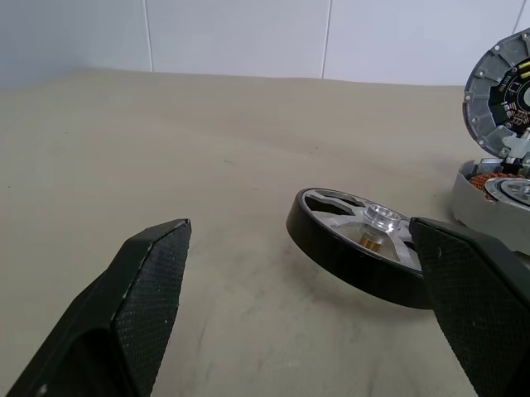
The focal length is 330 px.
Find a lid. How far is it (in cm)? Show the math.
Location: (498, 87)
Endpoints: (496, 45), (496, 155)
Apparent span = 155 − 45 = 110 px
Real span ≈ 7.3 cm
Depth = focal length × real span / apparent span = 330 × 7.3 / 110 = 21.9 cm
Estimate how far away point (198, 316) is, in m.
0.125
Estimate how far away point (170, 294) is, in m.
0.085
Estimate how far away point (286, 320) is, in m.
0.126
